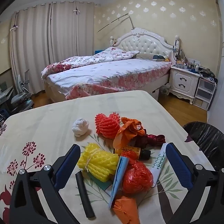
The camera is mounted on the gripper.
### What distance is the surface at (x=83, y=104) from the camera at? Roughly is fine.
39 cm

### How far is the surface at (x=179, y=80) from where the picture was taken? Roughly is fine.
147 cm

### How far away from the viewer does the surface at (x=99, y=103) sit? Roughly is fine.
39 cm

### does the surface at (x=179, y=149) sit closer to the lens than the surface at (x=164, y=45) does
Yes

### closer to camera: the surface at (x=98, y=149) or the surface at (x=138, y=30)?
The surface at (x=98, y=149)

